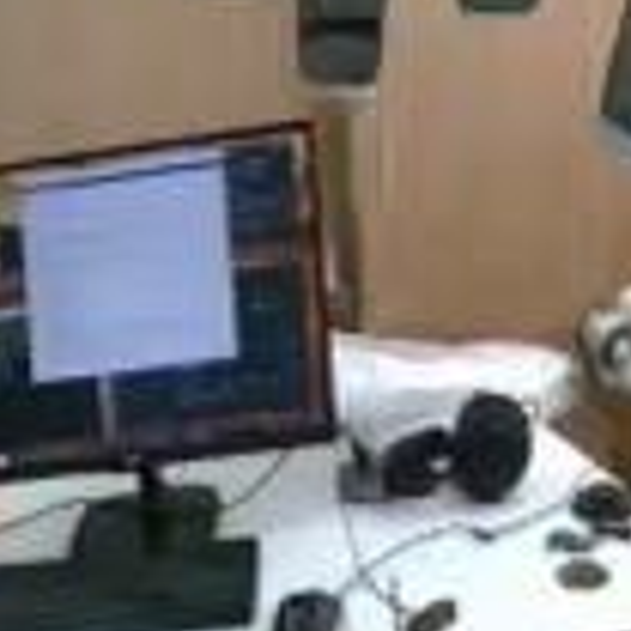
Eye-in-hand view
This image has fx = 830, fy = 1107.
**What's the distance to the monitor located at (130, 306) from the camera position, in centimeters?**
110.5 centimeters

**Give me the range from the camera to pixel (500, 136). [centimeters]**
270.9 centimeters

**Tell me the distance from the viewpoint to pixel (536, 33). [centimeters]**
268.8 centimeters

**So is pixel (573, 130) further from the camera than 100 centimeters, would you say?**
yes

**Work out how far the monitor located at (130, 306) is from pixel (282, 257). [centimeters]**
20.8 centimeters

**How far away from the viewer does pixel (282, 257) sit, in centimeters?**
110.2 centimeters

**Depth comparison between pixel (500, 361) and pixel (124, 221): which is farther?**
pixel (500, 361)

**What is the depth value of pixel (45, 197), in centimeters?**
110.7 centimeters

